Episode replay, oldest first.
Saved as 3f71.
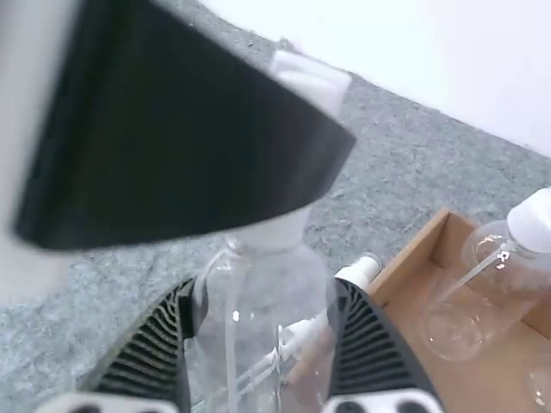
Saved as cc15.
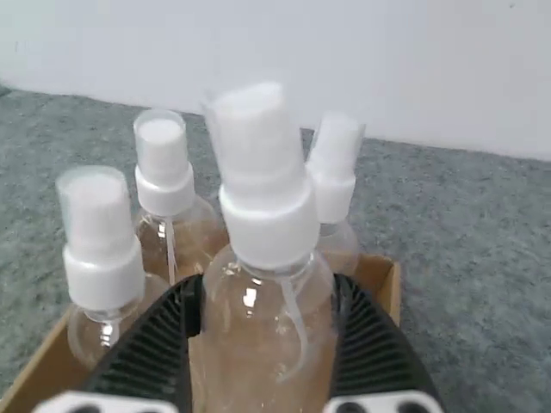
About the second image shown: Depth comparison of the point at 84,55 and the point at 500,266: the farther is the point at 84,55.
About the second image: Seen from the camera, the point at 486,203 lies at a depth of 31.6 centimetres.
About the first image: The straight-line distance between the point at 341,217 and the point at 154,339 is 32.2 centimetres.
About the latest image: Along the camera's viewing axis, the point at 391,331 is 9.6 centimetres out.
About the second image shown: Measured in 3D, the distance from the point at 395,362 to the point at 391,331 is 1.0 centimetres.
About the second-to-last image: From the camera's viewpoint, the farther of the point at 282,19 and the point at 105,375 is the point at 282,19.
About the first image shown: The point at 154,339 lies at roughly 9.5 centimetres from the camera.
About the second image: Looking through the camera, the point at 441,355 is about 22.9 centimetres away.
